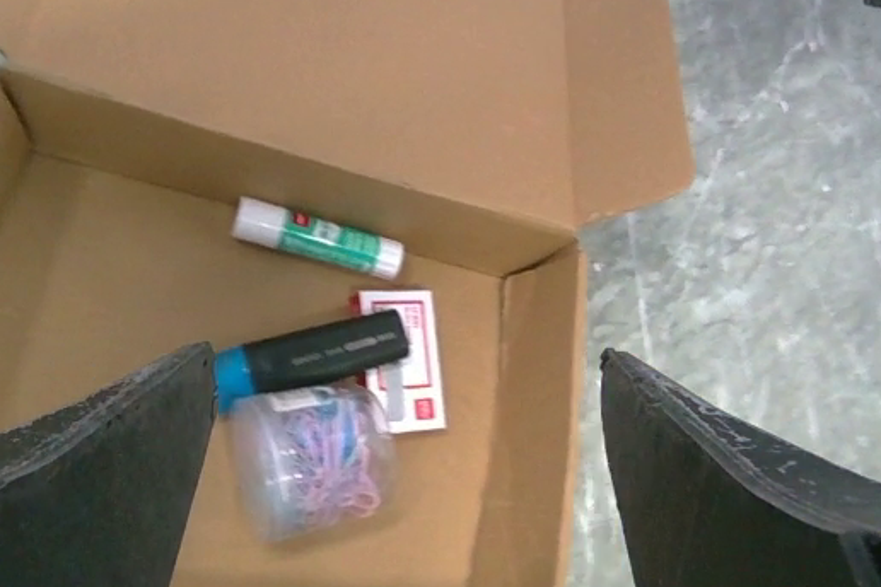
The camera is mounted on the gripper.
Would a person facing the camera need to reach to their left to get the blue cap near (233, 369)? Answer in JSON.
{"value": "no"}
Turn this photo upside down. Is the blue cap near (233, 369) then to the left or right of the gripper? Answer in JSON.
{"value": "right"}
